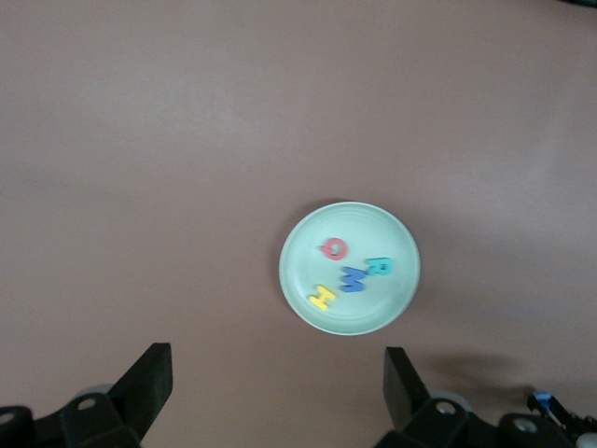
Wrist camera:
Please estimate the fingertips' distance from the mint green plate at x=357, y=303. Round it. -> 16 inches.
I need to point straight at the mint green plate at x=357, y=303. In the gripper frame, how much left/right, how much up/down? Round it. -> Right by 4 inches / down by 3 inches.
